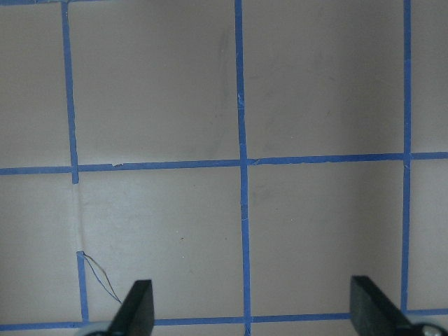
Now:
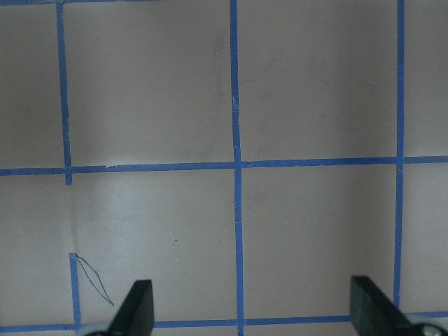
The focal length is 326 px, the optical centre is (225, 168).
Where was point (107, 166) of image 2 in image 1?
[113, 165]
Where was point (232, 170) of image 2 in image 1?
[238, 167]
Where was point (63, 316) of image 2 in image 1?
[70, 314]
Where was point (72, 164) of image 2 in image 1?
[78, 163]
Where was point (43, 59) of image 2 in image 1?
[49, 58]
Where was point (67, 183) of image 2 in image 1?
[74, 182]
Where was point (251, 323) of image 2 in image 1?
[258, 320]
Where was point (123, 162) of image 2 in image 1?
[129, 160]
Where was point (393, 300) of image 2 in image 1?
[401, 297]
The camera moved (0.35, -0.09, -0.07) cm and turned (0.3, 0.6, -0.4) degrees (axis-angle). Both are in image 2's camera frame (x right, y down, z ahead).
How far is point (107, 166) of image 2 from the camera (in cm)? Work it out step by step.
Same point in image 1: (113, 165)
Lens distortion: small
Corrected for the turn = (113, 165) rotated by (-0.3, -0.6, 0.4) degrees = (109, 166)
Shift in x = 109 − 107 = 2 px, too small to triangulate
Estimated depth ≈ 47.3 cm
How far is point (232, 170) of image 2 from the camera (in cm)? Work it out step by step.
Same point in image 1: (238, 167)
Lens distortion: small
Corrected for the turn = (238, 167) rotated by (-0.3, -0.6, 0.4) degrees = (235, 169)
Shift in x = 235 − 232 = 3 px, too small to triangulate
Estimated depth ≈ 47.6 cm
